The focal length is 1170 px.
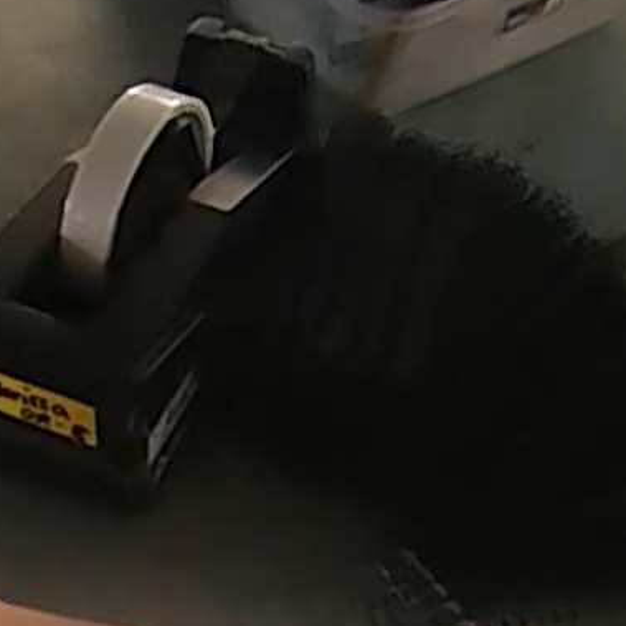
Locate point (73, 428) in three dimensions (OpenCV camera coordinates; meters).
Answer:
(-0.082, 0.040, 0.398)

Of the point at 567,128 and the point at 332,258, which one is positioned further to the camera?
the point at 567,128

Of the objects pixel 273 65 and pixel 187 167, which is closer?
pixel 187 167

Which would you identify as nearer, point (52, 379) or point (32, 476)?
point (52, 379)

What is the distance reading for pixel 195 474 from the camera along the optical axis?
0.439m

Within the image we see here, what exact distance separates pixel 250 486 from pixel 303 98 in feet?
0.577

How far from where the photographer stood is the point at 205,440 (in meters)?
0.433

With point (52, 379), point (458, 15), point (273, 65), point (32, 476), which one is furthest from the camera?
point (458, 15)

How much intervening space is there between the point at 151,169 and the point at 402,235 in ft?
0.366

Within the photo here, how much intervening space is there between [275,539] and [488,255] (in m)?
0.145

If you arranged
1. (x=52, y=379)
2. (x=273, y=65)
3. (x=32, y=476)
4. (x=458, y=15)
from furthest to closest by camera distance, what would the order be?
(x=458, y=15)
(x=273, y=65)
(x=32, y=476)
(x=52, y=379)

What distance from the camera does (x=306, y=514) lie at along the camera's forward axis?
1.479ft

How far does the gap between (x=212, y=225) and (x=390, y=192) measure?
0.338 feet

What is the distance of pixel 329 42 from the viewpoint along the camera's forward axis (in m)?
0.606

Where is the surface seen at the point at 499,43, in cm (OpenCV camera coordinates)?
(10.0, -14.5, 64.4)

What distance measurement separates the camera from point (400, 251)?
467 mm

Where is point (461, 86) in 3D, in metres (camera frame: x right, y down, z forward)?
(0.080, -0.122, 0.646)

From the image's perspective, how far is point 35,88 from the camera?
0.630 metres

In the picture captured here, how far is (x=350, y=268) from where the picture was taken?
44.3 centimetres

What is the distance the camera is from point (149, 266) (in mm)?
405

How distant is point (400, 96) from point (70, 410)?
0.972ft

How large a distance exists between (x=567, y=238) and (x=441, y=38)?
14.2cm

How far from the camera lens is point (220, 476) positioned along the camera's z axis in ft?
1.447
